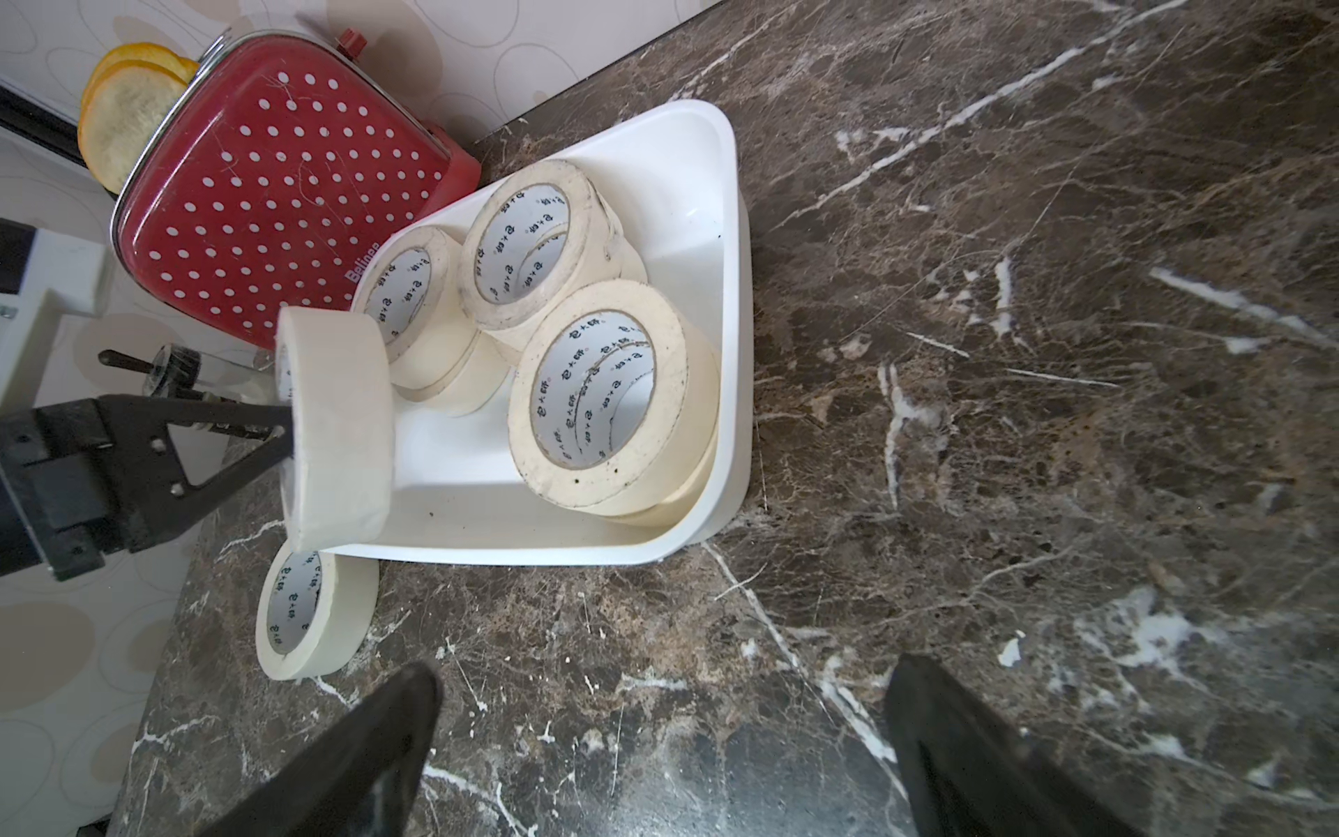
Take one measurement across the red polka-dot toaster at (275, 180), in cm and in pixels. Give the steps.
Real span ~ 24.4 cm
Opposite edges: (154, 296), (376, 86)
Span in pixels = sqrt((376 - 154)**2 + (296 - 86)**2) = 306 px
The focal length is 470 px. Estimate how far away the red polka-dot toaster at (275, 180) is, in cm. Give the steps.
Distance = focal length * real span / span in pixels = 470 * 24.4 / 306 = 37.5 cm
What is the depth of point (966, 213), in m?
0.250
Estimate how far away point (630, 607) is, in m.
0.281
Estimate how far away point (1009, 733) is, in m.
0.073
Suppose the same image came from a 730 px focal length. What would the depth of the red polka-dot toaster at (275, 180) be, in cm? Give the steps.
Distance = focal length * real span / span in pixels = 730 * 24.4 / 306 = 58.2 cm
